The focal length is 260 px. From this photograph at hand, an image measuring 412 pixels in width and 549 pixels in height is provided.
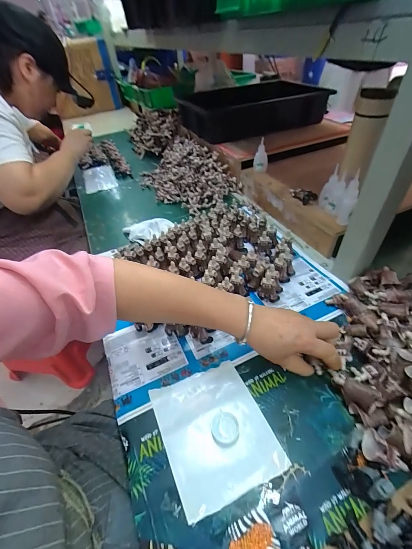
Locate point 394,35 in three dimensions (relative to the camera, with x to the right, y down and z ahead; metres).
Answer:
(0.225, -0.287, 0.315)

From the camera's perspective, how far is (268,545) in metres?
0.25

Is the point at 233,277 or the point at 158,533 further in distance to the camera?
the point at 233,277

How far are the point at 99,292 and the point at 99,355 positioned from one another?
102.3 cm

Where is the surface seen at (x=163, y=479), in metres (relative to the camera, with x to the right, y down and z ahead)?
(-0.047, 0.223, 0.287)

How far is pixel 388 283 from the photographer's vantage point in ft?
1.32

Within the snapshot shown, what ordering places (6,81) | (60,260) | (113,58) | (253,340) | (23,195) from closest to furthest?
(60,260)
(253,340)
(23,195)
(6,81)
(113,58)

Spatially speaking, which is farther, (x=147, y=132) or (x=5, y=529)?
(x=147, y=132)

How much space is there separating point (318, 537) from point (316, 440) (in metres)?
0.08

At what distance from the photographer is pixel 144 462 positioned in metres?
0.30

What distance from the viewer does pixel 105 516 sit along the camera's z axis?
11.79 inches

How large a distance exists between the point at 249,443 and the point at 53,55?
1.12m

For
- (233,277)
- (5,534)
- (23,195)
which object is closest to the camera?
(5,534)

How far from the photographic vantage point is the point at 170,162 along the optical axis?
80.5 centimetres

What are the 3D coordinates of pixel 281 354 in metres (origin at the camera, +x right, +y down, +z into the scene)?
(0.094, 0.099, 0.327)

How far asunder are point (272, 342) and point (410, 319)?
0.647 feet

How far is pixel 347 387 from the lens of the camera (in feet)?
1.05

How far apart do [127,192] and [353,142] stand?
64.1 centimetres

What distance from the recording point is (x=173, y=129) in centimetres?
102.6

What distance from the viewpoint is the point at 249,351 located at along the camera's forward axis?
0.40m

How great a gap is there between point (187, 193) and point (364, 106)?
0.43m

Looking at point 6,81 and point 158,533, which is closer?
point 158,533

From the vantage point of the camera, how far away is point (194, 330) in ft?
1.29
